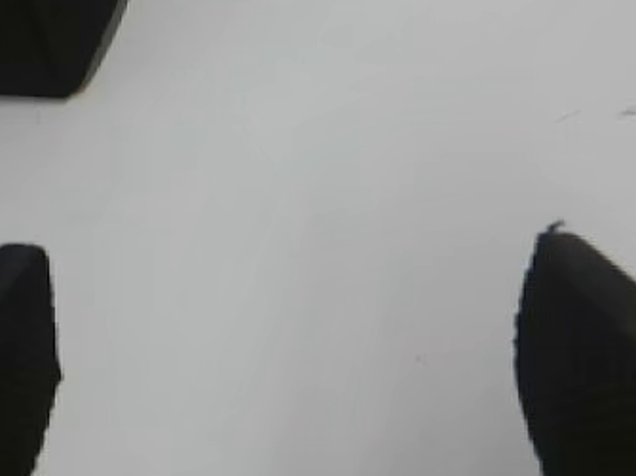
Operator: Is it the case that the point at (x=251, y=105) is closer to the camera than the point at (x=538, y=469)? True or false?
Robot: false
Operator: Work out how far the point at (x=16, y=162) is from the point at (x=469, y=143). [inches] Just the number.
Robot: 7.7
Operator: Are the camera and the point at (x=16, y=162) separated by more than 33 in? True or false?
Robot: false
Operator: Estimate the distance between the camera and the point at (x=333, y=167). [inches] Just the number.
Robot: 15.6
